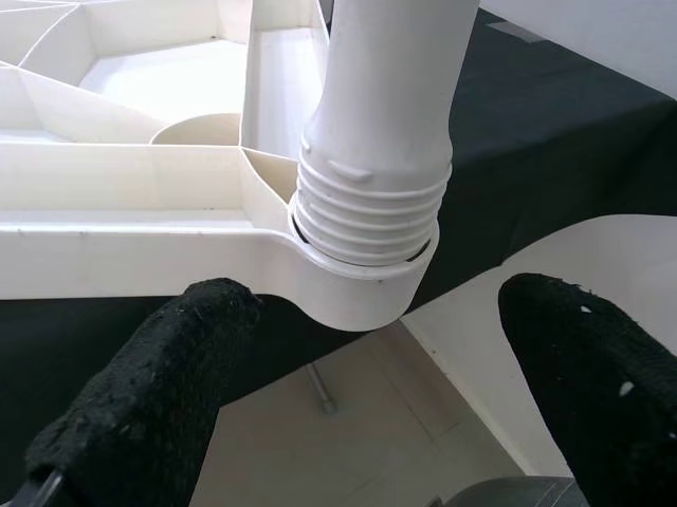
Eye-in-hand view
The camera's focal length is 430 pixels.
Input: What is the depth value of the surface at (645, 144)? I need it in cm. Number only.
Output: 38.0
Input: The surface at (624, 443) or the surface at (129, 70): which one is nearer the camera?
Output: surface at (624, 443)
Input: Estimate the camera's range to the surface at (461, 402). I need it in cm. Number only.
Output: 85.8
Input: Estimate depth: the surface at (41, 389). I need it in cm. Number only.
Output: 17.5
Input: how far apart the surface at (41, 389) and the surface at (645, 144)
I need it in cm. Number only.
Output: 47.0
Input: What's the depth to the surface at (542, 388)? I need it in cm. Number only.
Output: 8.3
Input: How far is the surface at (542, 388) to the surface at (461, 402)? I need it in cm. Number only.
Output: 84.6
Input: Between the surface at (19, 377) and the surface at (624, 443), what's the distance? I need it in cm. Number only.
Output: 19.9
